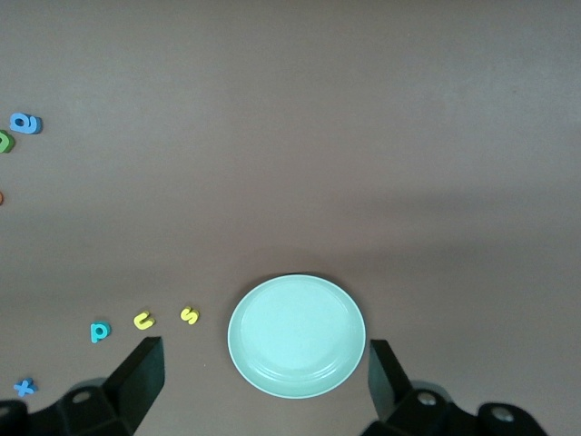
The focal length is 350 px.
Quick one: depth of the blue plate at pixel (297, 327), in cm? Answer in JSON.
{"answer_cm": 52.0}
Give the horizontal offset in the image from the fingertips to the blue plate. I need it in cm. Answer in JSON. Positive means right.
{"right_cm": 2.1}
